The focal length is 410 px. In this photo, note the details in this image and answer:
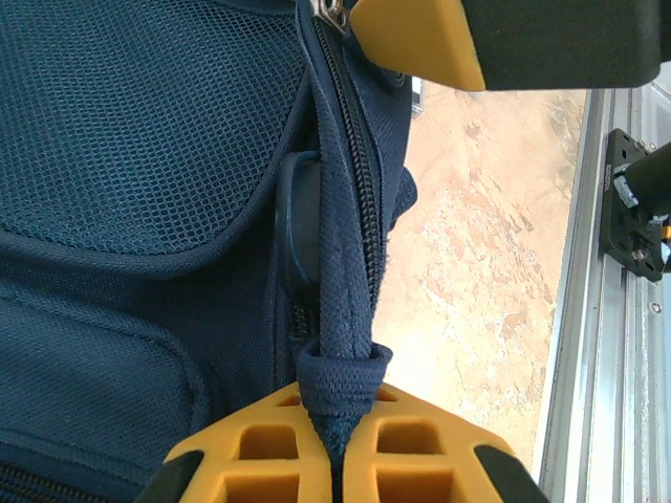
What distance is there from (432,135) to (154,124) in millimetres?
284

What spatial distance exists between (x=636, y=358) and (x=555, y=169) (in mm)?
190

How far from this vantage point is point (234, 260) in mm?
113

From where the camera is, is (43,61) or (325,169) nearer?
(325,169)

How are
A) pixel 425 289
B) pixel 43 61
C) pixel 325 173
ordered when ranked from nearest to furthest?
pixel 325 173 < pixel 43 61 < pixel 425 289

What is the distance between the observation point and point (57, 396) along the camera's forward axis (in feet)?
0.39

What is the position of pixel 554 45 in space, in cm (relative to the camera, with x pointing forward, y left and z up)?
(8.5, -4.7, 4.3)

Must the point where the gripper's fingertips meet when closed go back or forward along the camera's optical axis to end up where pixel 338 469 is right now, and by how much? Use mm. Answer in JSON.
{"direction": "back", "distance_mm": 30}

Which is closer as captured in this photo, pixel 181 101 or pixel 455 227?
pixel 181 101

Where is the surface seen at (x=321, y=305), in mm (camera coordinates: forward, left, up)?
(70, 2, -10)

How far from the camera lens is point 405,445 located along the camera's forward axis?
0.240 ft

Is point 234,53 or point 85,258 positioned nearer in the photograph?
point 85,258

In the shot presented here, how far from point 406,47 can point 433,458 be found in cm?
9.0

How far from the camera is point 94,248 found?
0.10 meters

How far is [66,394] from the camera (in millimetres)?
119

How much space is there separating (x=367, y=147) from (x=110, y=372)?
0.322ft

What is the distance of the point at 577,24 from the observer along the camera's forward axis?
8.2 centimetres

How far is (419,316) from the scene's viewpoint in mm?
271

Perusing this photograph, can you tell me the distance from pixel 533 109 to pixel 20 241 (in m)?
0.48

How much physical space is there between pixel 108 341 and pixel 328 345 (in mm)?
86

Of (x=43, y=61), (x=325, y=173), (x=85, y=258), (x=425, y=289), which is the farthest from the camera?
(x=425, y=289)

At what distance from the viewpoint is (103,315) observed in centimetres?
12.1

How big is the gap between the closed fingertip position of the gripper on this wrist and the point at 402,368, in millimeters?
166

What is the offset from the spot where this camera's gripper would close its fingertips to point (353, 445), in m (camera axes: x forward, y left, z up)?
(-0.030, -0.003, 0.003)

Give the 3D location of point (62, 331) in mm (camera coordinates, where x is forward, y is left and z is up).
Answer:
(120, 80, -25)

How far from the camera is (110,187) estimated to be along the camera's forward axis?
107 mm

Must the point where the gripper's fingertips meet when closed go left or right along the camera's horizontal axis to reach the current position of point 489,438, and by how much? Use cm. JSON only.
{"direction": "right", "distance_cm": 2.4}
